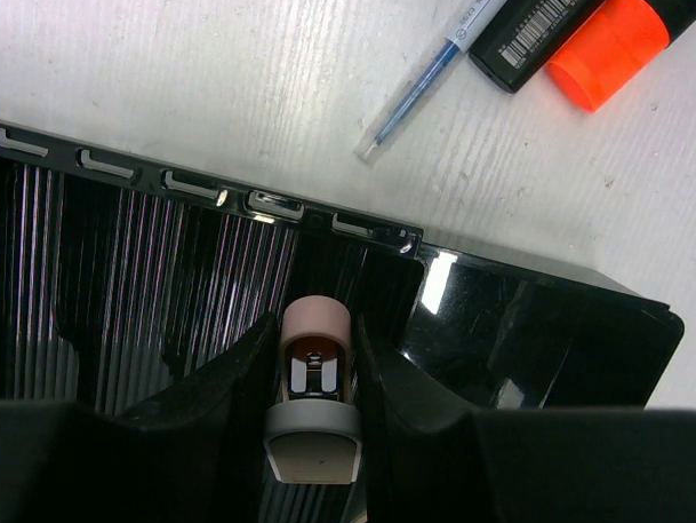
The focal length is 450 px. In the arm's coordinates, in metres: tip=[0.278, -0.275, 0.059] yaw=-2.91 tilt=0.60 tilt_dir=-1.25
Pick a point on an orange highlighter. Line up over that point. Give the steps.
Orange highlighter: at (639, 22)
Going straight down, the gripper lands at: (312, 340)
Offset right in the picture ~ 0.108 m
Offset up in the picture ~ 0.106 m
Picture right, in the arm's axes = (cos(yaw), sin(yaw)) = (cos(-2.91), sin(-2.91)) = (-0.973, -0.230)
Picture up, in the arm's axes = (-sin(yaw), cos(yaw)) = (0.230, -0.973)
Move = offset right * picture right + offset up * picture up = 0.108 * (-0.973, -0.230) + 0.106 * (0.230, -0.973) = (-0.081, -0.128) m
Target = tip + move = (0.278, -0.275) + (-0.081, -0.128) = (0.197, -0.403) m
Distance to move = sqrt((-0.081)**2 + (-0.128)**2) = 0.151 m
Lined up before moving (within 0.02 m)? 0.151 >= 0.02, so no
